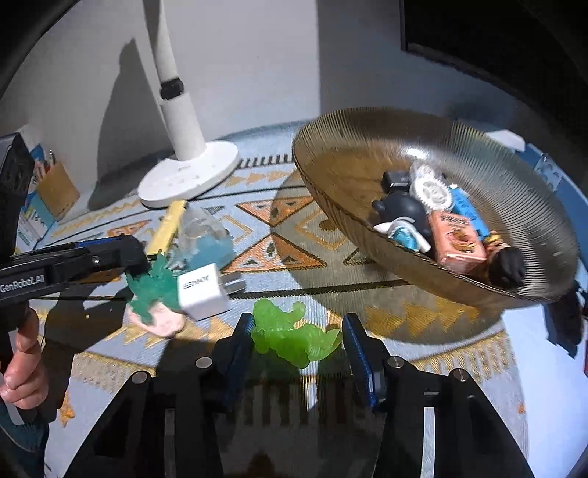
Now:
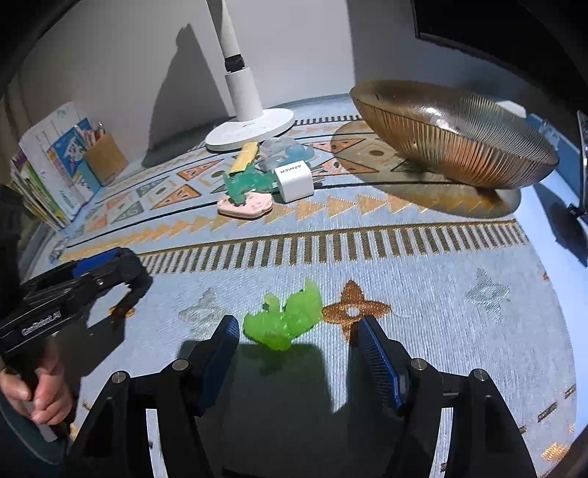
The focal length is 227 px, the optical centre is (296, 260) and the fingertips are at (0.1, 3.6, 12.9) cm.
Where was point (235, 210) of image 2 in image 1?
[144, 326]
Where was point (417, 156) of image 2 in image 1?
[368, 255]
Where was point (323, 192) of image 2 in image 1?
[243, 306]
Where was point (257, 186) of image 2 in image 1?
[166, 295]
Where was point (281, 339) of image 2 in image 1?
out of view
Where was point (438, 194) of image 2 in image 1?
[405, 305]
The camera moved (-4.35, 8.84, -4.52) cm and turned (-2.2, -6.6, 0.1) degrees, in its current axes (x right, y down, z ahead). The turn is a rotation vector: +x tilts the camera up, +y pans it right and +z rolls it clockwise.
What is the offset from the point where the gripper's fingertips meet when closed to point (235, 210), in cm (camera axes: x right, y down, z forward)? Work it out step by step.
Match in image 1: (144, 326)
Lens distortion: too large to triangulate
Depth by eye ≈ 19.4 cm
Right of the camera ≈ -5.4 cm
Down from the camera ≈ -4.5 cm
Offset = (right, down, depth) - fingertips = (-5.4, -4.5, 19.4) - (0.1, 3.6, 12.9) = (-5.5, -8.1, 6.5) cm
If I closed now, would that point be between the fingertips? no
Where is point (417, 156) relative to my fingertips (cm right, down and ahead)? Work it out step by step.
Match in image 1: (368, 255)
Lens distortion: too large to triangulate
Depth by eye ≈ 16.5 cm
Right of the camera ≈ 10.8 cm
Down from the camera ≈ -9.3 cm
Offset = (right, down, depth) - fingertips = (10.8, -9.3, 16.5) - (0.1, 3.6, 12.9) = (10.7, -12.9, 3.6) cm
If I closed now, would that point be between the fingertips? no
